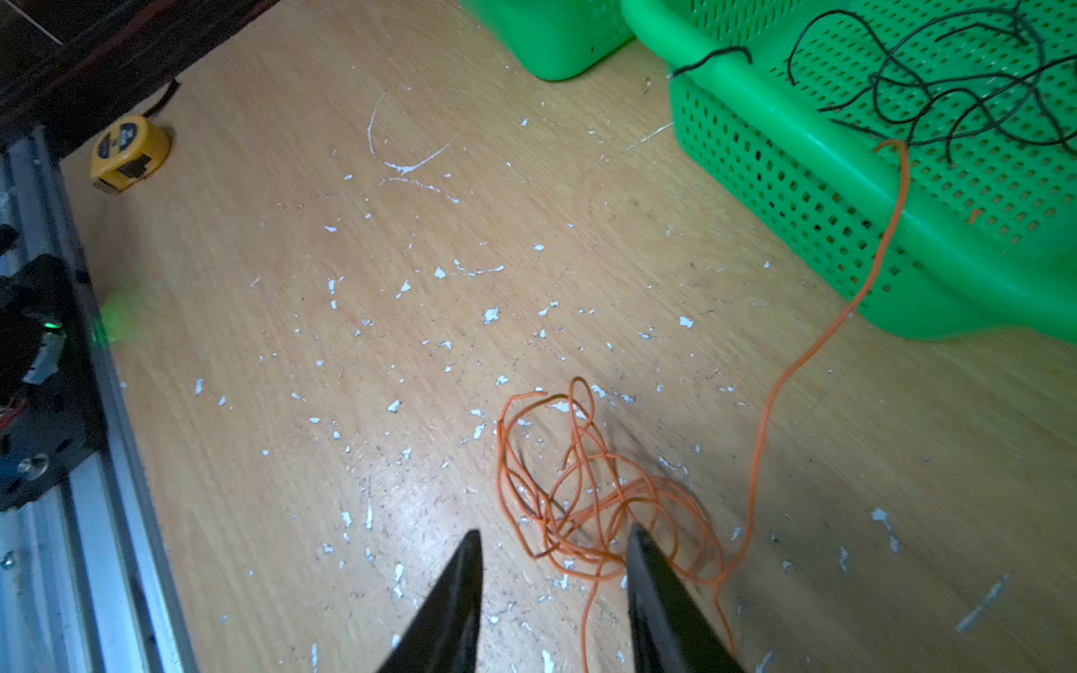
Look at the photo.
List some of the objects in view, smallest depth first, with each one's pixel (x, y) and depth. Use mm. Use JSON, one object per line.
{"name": "orange string", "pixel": [575, 524], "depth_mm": 191}
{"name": "black cable", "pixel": [977, 118], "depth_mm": 220}
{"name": "green plastic basket", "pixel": [688, 137], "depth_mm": 229}
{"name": "green plastic basket", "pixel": [553, 40], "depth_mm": 258}
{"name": "yellow tape measure", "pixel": [133, 147], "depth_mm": 342}

